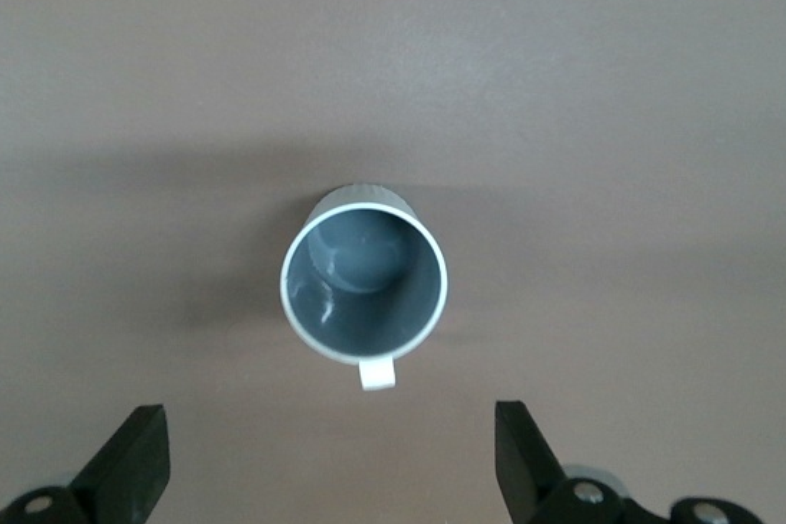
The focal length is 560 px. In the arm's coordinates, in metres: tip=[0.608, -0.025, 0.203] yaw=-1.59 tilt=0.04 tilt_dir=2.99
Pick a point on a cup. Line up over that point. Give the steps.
Cup: at (362, 286)
Where the gripper would land: (350, 253)
Offset right in the picture ≈ 0.007 m
Offset up in the picture ≈ -0.023 m
Picture right, in the arm's axes = (cos(yaw), sin(yaw)) = (cos(-1.59), sin(-1.59)) = (-0.019, -1.000)
Picture up, in the arm's axes = (-sin(yaw), cos(yaw)) = (1.000, -0.019)
Move = offset right * picture right + offset up * picture up = 0.007 * (-0.019, -1.000) + (-0.023) * (1.000, -0.019) = (-0.023, -0.007) m
Goal = tip + move = (0.608, -0.025) + (-0.023, -0.007) = (0.585, -0.032) m
Length of the move = sqrt((-0.023)^2 + (-0.007)^2) = 0.024 m
Lined up before the move (within 0.02 m)? 0.024 >= 0.02, so no
